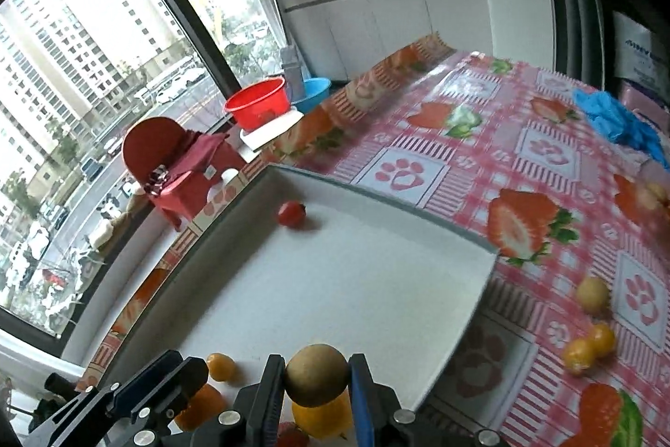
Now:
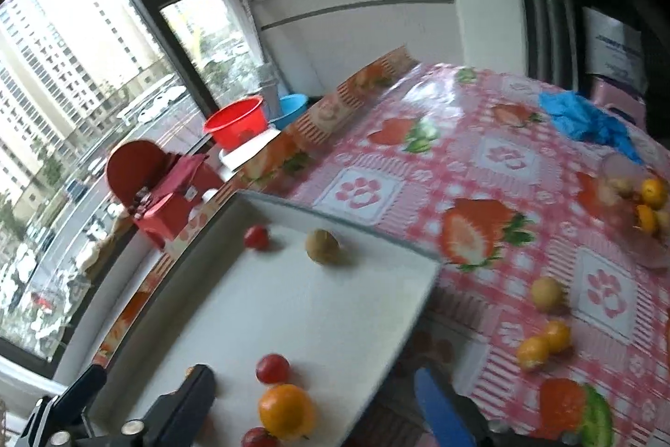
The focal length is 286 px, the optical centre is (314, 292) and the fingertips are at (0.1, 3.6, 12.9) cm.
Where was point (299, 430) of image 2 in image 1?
[337, 429]
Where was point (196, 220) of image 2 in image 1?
[221, 195]
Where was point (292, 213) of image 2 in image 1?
[331, 190]
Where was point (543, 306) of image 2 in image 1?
[589, 308]
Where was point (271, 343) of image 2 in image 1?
[307, 330]
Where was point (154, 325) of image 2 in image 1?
[170, 307]
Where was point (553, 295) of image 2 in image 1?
[600, 298]
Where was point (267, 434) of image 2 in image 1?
[297, 429]
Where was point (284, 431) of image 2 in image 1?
[321, 428]
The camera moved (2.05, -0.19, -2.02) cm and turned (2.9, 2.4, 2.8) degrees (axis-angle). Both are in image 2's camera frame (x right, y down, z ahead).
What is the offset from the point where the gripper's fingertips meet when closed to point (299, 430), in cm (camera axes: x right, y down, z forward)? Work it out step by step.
Same point in image 1: (337, 429)
Lens distortion: too large to triangulate
Estimated depth ≈ 15.6 cm
Right of the camera ≈ -0.9 cm
Down from the camera ≈ 8.3 cm
Offset = (right, down, depth) − fingertips = (-0.9, 8.3, 15.6) − (0.1, 3.6, 12.9) = (-1.0, 4.7, 2.7) cm
Between the fingers? no
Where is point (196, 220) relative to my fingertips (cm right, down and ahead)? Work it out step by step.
Same point in image 1: (221, 195)
Lens distortion: too large to triangulate
Estimated depth ≈ 26.9 cm
Right of the camera ≈ -12.2 cm
Down from the camera ≈ -7.4 cm
Offset = (right, down, depth) − fingertips = (-12.2, -7.4, 26.9) − (0.1, 3.6, 12.9) = (-12.3, -11.0, 14.0) cm
Between the fingers? no
